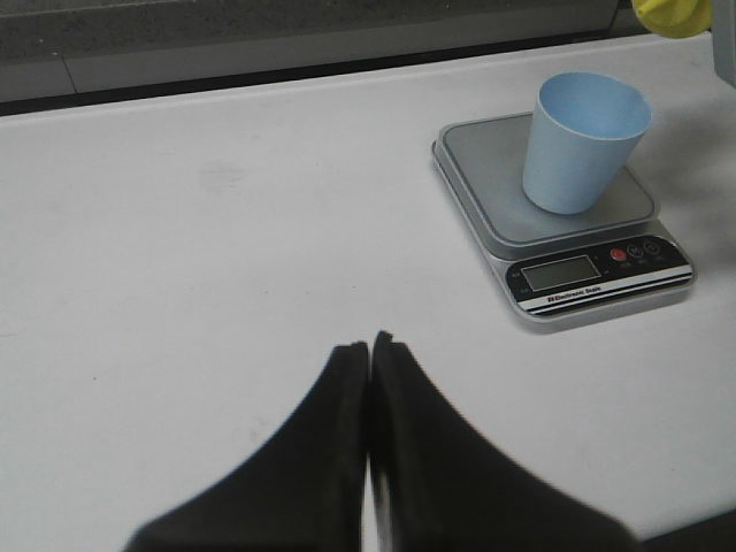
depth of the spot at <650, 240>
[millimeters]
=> It's 438 millimeters away.
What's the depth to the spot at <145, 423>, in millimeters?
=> Looks like 353 millimeters.
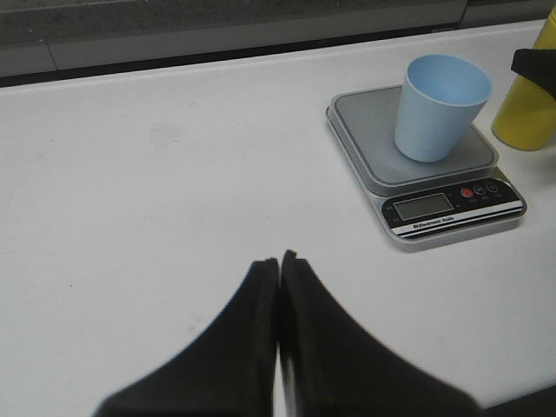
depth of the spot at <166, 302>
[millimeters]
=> It's 364 millimeters away.
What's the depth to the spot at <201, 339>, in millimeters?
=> Looks like 79 millimeters.
